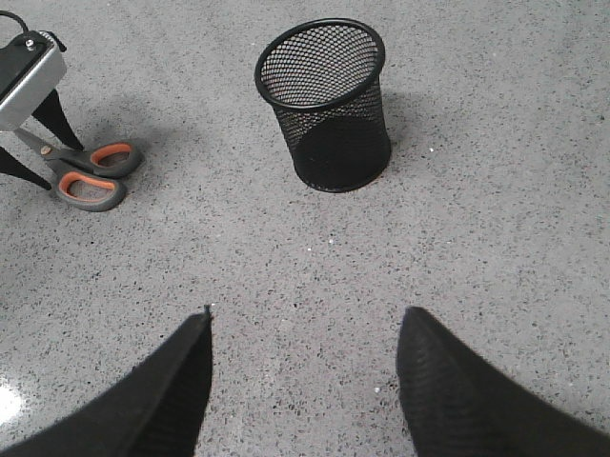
Question: is pixel column 2, row 258 behind pixel column 115, row 114 depth-wise
(yes/no)
Answer: No

Question: is pixel column 348, row 347 behind pixel column 308, row 180 depth-wise
(yes/no)
Answer: No

Question: is pixel column 384, row 217 behind pixel column 400, row 440 depth-wise
(yes/no)
Answer: Yes

